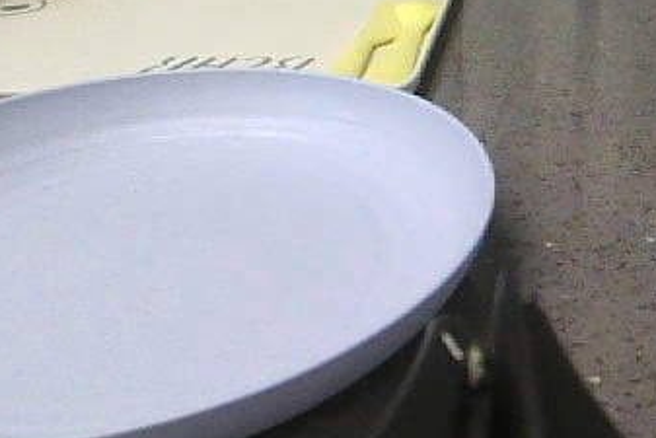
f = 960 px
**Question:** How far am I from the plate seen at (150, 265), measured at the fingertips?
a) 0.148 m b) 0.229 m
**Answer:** b) 0.229 m

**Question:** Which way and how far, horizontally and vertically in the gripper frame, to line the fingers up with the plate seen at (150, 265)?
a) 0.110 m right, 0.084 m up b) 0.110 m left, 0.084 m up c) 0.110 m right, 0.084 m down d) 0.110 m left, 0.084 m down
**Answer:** d) 0.110 m left, 0.084 m down

